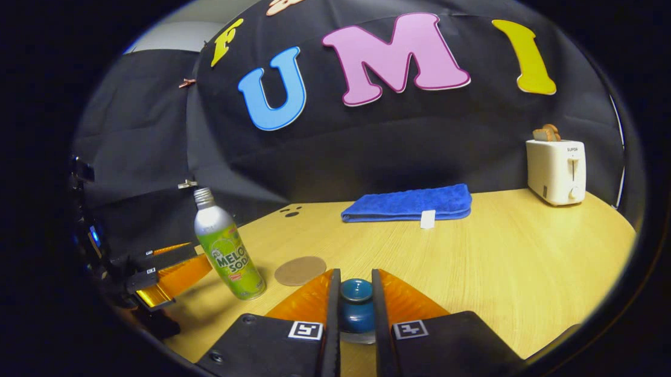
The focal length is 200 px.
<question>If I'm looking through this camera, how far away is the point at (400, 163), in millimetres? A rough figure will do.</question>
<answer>approximately 583 mm</answer>
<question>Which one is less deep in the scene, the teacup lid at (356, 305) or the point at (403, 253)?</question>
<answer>the teacup lid at (356, 305)</answer>
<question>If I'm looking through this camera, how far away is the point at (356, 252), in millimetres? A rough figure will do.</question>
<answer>approximately 371 mm</answer>
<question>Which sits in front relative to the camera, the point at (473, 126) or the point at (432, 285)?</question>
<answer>the point at (432, 285)</answer>
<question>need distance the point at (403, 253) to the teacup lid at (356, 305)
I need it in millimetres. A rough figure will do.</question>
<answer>approximately 254 mm</answer>
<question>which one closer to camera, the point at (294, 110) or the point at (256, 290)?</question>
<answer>the point at (256, 290)</answer>
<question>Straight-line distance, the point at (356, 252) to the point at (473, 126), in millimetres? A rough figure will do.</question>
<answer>approximately 488 mm</answer>
